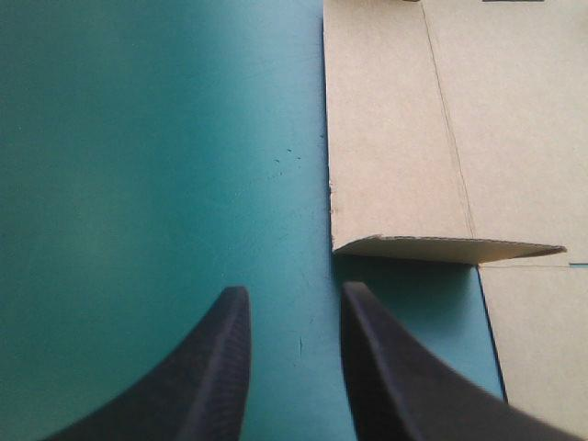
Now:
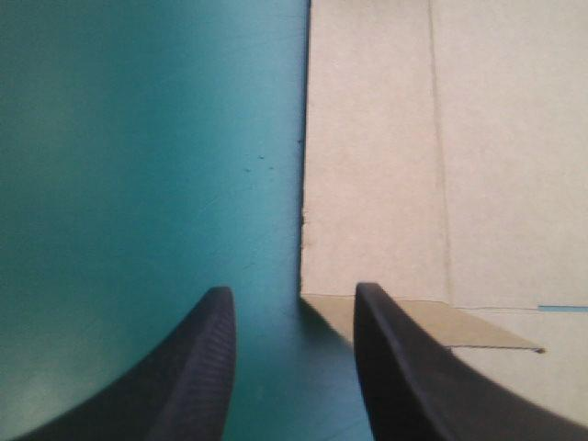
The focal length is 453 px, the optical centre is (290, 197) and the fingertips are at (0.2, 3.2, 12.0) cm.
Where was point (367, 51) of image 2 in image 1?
[376, 62]
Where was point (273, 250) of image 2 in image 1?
[304, 222]
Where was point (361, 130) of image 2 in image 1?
[376, 120]
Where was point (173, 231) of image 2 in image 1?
[214, 211]
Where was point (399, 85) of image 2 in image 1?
[407, 87]
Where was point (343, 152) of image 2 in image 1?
[362, 137]
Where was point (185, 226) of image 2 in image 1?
[225, 206]
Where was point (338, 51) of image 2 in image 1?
[350, 62]
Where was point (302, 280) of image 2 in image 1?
[333, 239]
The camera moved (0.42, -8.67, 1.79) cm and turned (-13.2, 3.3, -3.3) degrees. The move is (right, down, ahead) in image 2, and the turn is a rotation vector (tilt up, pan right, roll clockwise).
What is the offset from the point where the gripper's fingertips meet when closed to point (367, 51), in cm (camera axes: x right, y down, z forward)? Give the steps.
In image 1: (376, 62)
Lens distortion: small
Corrected for the turn = (376, 62) rotated by (13.2, -3.3, 3.3) degrees = (368, -55)
Parallax in y = -55 - 51 = -106 px
Pixels from centre = -55 - 197 = -252 px
Depth = (focal length * move down - pixels from centre * move ahead) / parallax = (453 * (-8.67) - (-252) * 1.79) / (-106) = (-3927.51 - (-451.08)) / (-106) = -3476.43 / (-106) = 32.8 cm
Right of the camera = (x - centre x) * depth / focal length = (367 - 290) * 32.8 / 453 = 5.6 cm
Down from the camera = (y - centre y) * depth / focal length = (51 - 197) * 32.8 / 453 = -10.6 cm
From the fingertips = (right, down, depth) - fingertips = (5.6, -10.6, 32.8) - (0.2, 3.2, 12.0) = (5.4, -13.8, 20.8) cm
Is that point where the fingertips would close? no
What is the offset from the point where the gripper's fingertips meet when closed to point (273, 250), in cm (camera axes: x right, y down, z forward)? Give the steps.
In image 1: (304, 222)
Lens distortion: small
Corrected for the turn = (304, 222) rotated by (13.2, -3.3, 3.3) degrees = (279, 117)
Parallax in y = 117 - 250 = -133 px
Pixels from centre = 117 - 197 = -80 px
Depth = (focal length * move down - pixels from centre * move ahead) / parallax = (453 * (-8.67) - (-80) * 1.79) / (-133) = (-3927.51 - (-143.2)) / (-133) = -3784.31 / (-133) = 28.5 cm
Right of the camera = (x - centre x) * depth / focal length = (273 - 290) * 28.5 / 453 = -1.1 cm
Down from the camera = (y - centre y) * depth / focal length = (250 - 197) * 28.5 / 453 = 3.3 cm
From the fingertips = (right, down, depth) - fingertips = (-1.1, 3.3, 28.5) - (0.2, 3.2, 12.0) = (-1.3, 0.1, 16.5) cm
Is that point where the fingertips would close? no
